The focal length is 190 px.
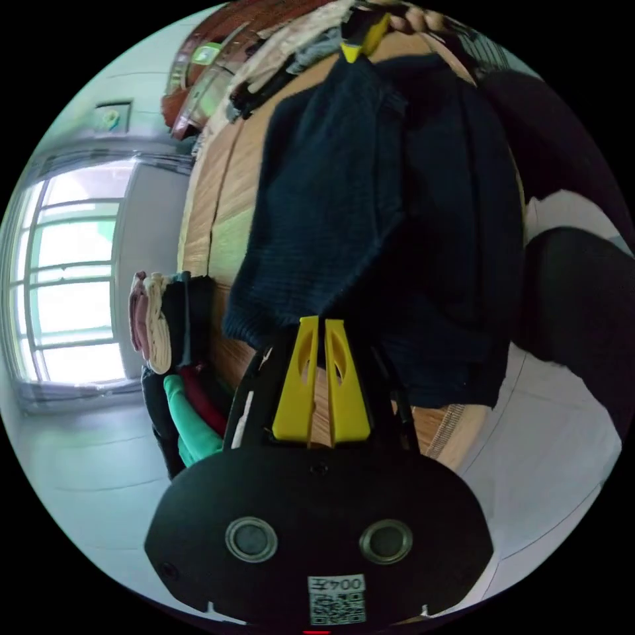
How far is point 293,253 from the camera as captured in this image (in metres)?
0.31

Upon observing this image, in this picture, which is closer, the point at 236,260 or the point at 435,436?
the point at 435,436

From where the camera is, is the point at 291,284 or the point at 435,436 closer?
the point at 435,436

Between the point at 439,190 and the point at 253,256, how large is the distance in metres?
0.35

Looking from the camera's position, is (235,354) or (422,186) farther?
(235,354)

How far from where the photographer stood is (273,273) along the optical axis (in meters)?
0.34

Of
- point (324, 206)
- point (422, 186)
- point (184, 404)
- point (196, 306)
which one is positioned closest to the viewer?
point (422, 186)

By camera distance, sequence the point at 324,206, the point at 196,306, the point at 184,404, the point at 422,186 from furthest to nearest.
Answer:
the point at 196,306 → the point at 184,404 → the point at 324,206 → the point at 422,186

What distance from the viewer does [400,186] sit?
0.18 meters

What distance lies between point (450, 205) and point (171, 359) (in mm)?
877

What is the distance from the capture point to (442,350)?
16.8 cm

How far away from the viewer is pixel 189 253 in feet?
3.18

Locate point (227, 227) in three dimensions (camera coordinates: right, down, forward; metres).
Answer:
(-0.315, -0.330, 0.542)

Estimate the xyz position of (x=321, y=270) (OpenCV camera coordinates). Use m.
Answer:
(0.002, -0.081, 0.275)

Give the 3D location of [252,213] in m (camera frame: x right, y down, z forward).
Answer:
(-0.181, -0.297, 0.431)

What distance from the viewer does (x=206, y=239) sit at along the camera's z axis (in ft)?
2.32

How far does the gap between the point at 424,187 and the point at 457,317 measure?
0.15 metres

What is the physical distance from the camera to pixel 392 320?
205 millimetres

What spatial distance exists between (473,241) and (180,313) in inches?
31.53

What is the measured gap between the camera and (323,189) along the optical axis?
257 mm

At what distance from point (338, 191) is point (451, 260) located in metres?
0.19

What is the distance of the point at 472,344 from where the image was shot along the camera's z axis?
5.80 inches

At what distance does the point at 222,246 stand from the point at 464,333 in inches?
27.53
